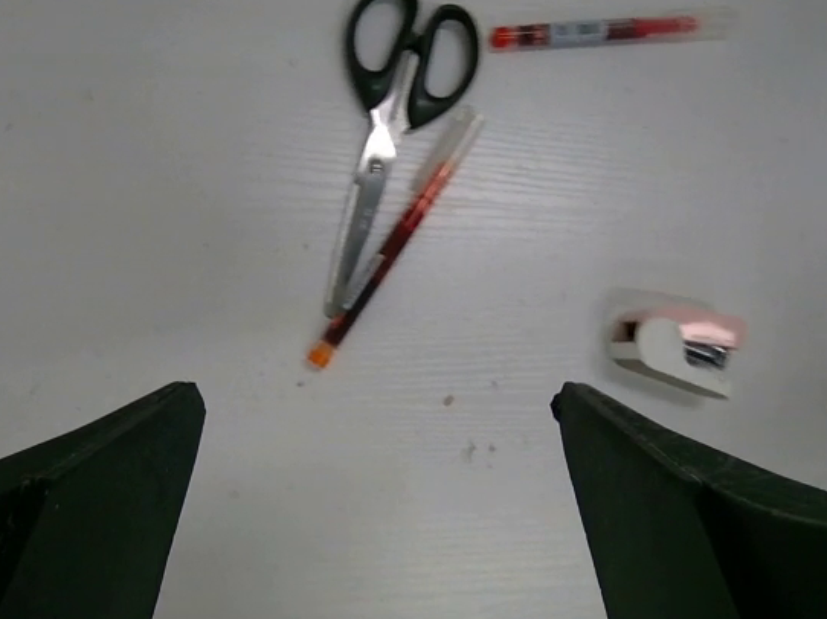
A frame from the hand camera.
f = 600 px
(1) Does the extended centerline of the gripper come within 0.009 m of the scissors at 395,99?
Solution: no
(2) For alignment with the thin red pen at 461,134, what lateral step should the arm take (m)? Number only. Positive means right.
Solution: 0.035
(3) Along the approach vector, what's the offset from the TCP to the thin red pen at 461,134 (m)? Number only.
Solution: 0.173
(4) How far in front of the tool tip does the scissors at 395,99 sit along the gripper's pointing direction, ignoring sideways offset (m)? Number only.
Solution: 0.176
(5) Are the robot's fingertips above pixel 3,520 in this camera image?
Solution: yes
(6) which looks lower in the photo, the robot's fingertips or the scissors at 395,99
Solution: the robot's fingertips
